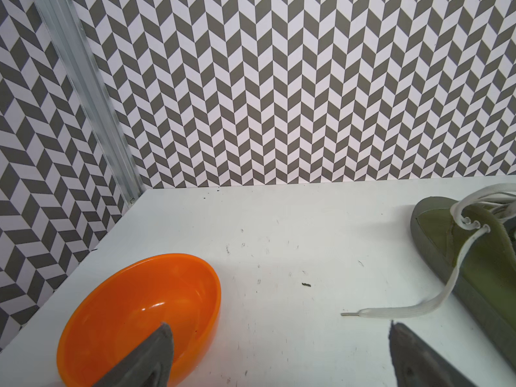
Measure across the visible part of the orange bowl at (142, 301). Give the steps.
True size ≈ 11.3 cm
Edge pixels: (68, 320), (218, 319)
Apparent size = √((218 − 68)² + (320 − 319)²) = 150 px
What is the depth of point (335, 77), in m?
0.39
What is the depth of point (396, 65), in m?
0.38
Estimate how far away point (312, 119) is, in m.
0.42
